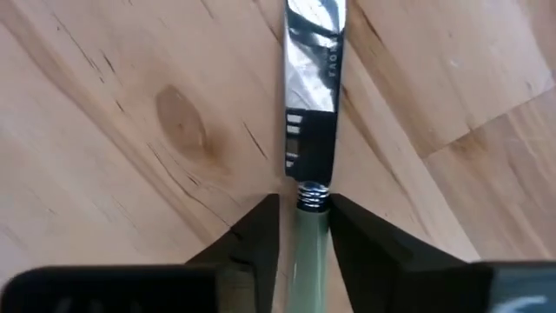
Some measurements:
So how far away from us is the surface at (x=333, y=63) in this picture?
74 millimetres

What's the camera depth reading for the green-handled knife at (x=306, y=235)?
94 millimetres

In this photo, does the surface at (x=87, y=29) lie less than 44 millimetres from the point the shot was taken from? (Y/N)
N

